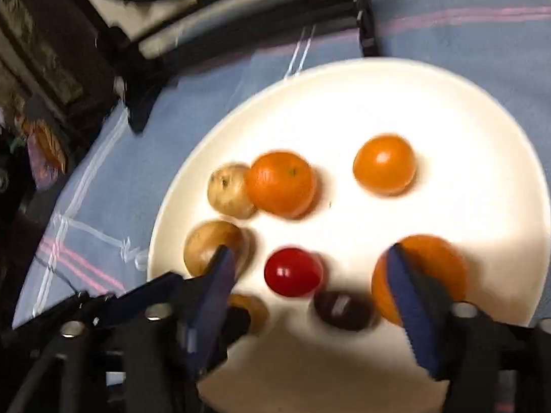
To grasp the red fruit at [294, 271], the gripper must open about 3.2 centimetres.
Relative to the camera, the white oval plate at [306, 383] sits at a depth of 13.8 centimetres.
